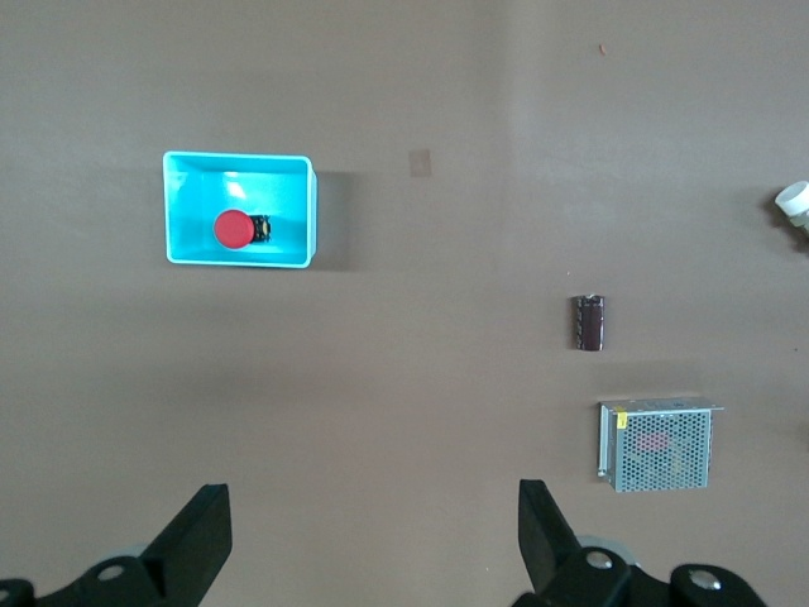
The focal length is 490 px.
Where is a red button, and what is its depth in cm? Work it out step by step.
Pixel: (234, 228)
Opposite edges: (214, 229), (254, 229)
Apparent size = 254 - 214 = 40 px
Actual size: about 3.9 cm
Depth = focal length * actual size / apparent size = 490 * 3.9 / 40 = 47.8 cm
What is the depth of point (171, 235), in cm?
49.1
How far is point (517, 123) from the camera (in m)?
0.539
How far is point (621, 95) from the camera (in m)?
0.535
